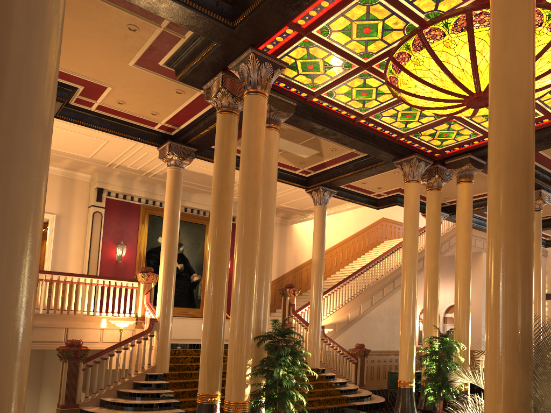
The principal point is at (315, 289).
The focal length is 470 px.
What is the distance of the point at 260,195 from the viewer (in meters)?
6.80

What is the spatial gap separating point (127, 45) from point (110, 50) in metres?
0.35

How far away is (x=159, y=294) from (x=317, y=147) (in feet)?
16.0

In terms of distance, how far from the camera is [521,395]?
345cm

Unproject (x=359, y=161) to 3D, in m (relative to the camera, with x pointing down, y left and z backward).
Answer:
(-3.17, -1.13, -11.55)

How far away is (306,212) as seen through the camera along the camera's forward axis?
17339 mm

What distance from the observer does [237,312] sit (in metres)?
6.54

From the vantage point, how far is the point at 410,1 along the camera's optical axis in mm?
6010

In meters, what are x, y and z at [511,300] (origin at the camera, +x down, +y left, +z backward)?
(0.08, -1.50, -3.52)

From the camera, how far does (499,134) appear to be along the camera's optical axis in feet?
12.1

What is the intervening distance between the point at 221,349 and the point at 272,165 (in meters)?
3.19

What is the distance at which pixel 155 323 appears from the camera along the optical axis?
32.4 feet

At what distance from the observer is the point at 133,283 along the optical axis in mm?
10887

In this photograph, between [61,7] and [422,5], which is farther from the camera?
[422,5]

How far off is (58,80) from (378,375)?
12.4 m

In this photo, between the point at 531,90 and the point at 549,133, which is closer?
the point at 531,90

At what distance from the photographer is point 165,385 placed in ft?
31.3

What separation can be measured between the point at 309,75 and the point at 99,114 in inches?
181

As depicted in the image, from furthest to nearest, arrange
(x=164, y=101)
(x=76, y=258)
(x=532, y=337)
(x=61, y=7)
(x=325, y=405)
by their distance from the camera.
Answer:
(x=76, y=258)
(x=325, y=405)
(x=164, y=101)
(x=532, y=337)
(x=61, y=7)

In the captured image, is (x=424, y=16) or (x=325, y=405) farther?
(x=325, y=405)

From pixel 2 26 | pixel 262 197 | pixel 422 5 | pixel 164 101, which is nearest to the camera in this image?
pixel 2 26

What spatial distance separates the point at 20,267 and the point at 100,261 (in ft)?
44.3

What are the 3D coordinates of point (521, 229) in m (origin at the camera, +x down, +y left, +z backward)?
(-0.46, -1.58, -3.55)
